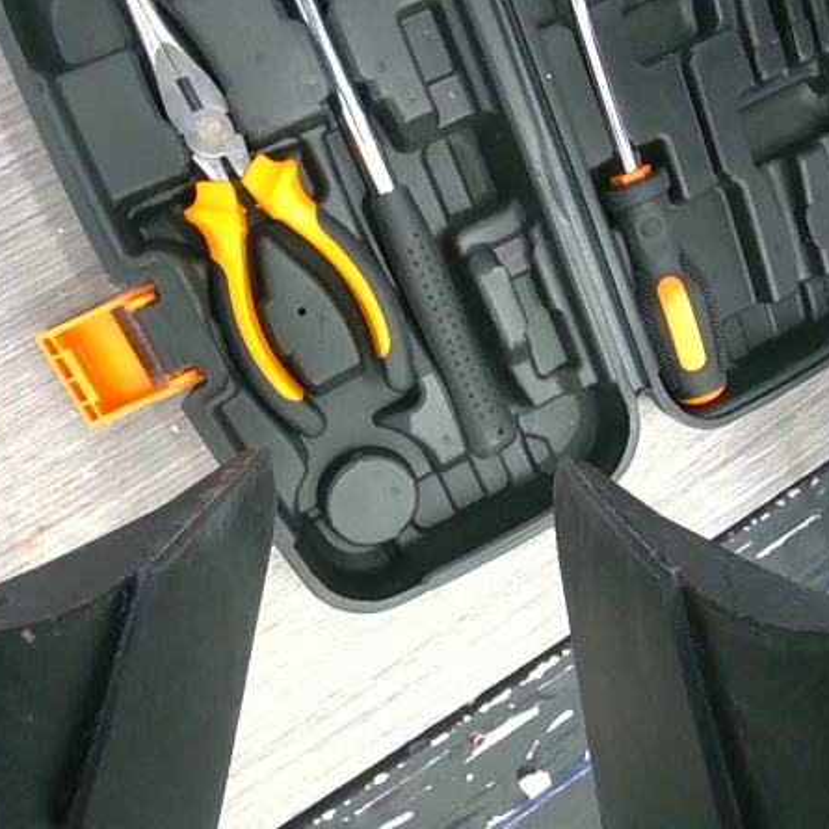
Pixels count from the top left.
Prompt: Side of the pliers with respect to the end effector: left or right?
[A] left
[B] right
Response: [A] left

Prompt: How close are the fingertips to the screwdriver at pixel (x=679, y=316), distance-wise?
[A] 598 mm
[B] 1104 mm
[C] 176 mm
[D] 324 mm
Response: [C] 176 mm

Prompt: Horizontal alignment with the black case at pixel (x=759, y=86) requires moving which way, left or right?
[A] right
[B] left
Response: [A] right

